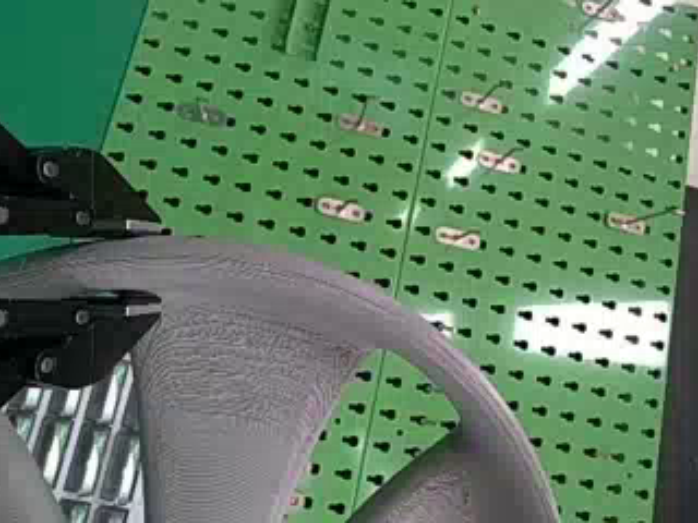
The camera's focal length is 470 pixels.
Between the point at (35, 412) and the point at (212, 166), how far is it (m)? Around 0.402 metres.
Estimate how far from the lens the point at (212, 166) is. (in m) Around 0.724 metres.
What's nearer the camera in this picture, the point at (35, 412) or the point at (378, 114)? The point at (35, 412).
